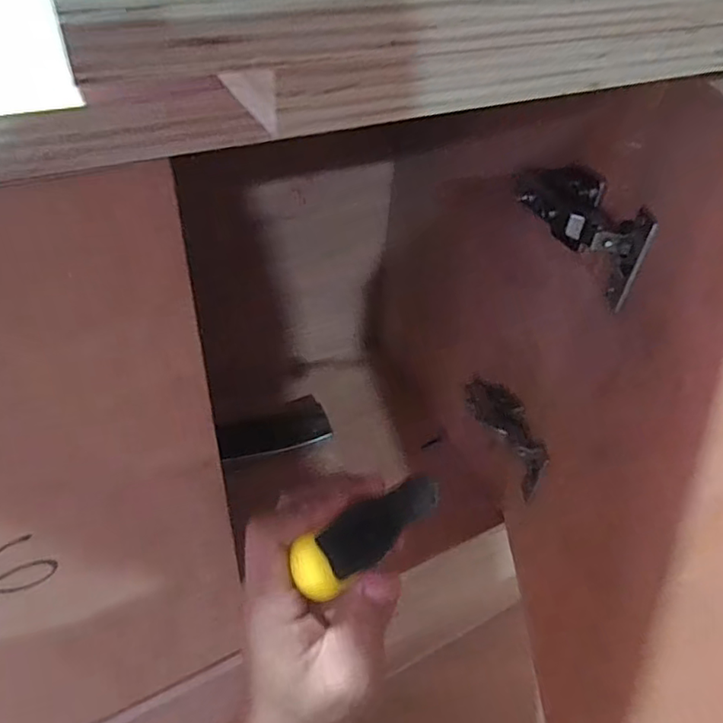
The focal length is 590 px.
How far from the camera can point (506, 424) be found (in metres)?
0.516

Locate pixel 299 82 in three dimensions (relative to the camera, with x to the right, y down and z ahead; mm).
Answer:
(-16, -74, 156)

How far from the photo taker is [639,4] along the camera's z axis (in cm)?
18.9

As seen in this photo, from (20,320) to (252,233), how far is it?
0.409 m

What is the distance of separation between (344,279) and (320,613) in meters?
0.447

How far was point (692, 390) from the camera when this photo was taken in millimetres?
291

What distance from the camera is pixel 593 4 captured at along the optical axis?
0.180m

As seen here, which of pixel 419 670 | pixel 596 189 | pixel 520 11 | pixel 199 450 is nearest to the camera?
pixel 520 11

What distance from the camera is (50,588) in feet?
1.008

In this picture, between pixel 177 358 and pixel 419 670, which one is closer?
pixel 177 358

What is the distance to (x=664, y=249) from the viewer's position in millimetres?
320

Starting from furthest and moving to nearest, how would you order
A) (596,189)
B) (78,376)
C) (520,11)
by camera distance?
(596,189)
(78,376)
(520,11)

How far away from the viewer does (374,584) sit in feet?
0.877

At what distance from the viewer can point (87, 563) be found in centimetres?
31.1

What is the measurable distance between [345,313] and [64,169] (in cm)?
51.3

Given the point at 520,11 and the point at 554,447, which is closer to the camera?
the point at 520,11

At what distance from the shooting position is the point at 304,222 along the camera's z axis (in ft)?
2.030

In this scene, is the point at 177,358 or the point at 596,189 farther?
the point at 596,189

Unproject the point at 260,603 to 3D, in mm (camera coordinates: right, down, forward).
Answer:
(-45, 108, 262)

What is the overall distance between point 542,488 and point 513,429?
58 millimetres

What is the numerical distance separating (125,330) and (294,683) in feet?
0.560

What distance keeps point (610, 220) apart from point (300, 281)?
35.7cm

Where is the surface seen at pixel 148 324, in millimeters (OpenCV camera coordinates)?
(-81, -14, 225)
